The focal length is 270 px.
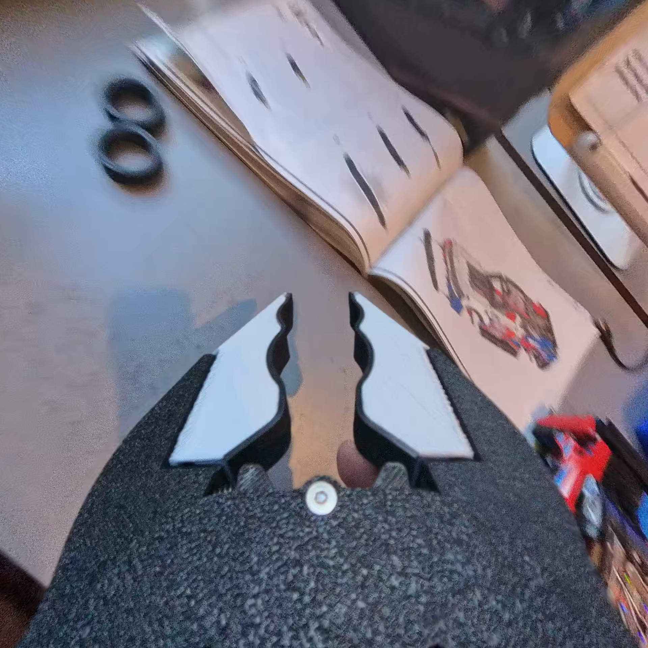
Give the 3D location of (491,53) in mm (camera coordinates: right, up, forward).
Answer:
(152, 245, 246)

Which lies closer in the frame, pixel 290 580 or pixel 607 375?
pixel 290 580

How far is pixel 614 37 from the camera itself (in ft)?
0.82

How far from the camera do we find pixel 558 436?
257 millimetres

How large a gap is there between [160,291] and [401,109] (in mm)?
291

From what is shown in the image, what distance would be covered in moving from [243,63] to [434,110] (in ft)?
0.68

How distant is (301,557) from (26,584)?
0.22m

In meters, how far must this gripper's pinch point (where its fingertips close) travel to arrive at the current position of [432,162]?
0.22

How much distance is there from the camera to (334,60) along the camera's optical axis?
0.28 m

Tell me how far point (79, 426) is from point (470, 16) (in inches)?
17.52

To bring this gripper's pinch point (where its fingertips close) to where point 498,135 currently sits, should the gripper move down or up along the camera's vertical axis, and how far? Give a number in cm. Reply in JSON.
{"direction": "up", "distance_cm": 23.5}

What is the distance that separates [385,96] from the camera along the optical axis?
281mm

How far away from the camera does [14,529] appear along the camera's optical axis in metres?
0.15

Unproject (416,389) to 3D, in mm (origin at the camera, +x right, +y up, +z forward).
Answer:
(27, -19, 80)

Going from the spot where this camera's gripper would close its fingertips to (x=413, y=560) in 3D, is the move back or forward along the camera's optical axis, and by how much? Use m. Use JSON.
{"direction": "back", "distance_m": 0.109}

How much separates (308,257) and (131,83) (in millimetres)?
186

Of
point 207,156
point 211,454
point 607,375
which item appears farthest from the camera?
point 607,375

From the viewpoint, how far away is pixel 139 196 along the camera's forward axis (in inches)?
8.13

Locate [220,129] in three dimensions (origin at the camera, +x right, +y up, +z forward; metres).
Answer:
(-0.086, 0.163, 0.228)

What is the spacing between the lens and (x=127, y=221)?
201 mm

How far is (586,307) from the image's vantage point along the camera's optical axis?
35.0 centimetres

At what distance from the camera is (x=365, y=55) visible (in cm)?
30.8

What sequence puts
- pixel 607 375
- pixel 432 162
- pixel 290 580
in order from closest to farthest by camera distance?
pixel 290 580 < pixel 432 162 < pixel 607 375

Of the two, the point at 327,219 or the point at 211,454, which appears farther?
the point at 327,219

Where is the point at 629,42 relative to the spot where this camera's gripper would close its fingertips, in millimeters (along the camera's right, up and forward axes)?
(278, 242, 94)

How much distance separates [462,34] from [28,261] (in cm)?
40.1

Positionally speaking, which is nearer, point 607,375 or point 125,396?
point 125,396
